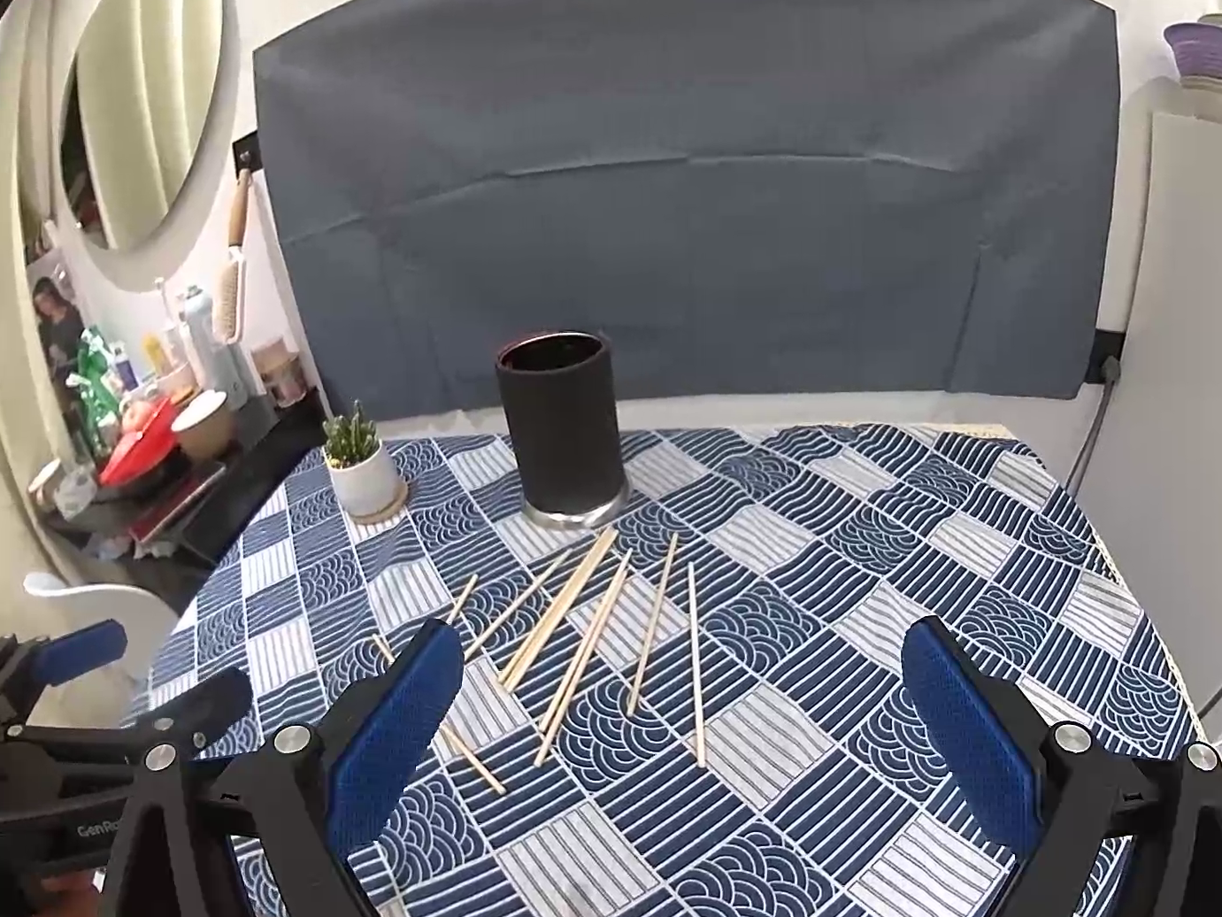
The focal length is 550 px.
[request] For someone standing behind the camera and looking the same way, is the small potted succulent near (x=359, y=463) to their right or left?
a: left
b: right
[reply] a
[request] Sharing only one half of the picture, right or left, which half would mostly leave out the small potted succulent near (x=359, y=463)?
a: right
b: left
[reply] a
